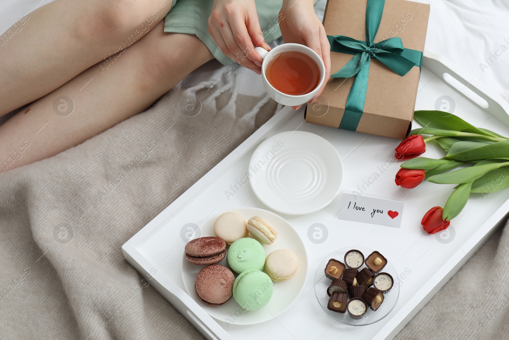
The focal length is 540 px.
Planning a pinch grasp on the chocolate macaron near (214, 285): how wide is it? No need to be exact.
about 6 cm

How wide is the white teacup, for grasping purposes? No need to be exact.
about 9 cm

How far does the white note card near (370, 209) sit from the white plate near (280, 288)? No need to be exact.
about 20 cm

Need the white note card's length. No need to be exact.
about 10 cm

Does the macaron near (252, 289) have a width larger than 3 cm?
yep

nearer the camera? the white teacup or the white saucer
the white teacup

30 cm wide hole, the white plate near (280, 288) pass or not
yep

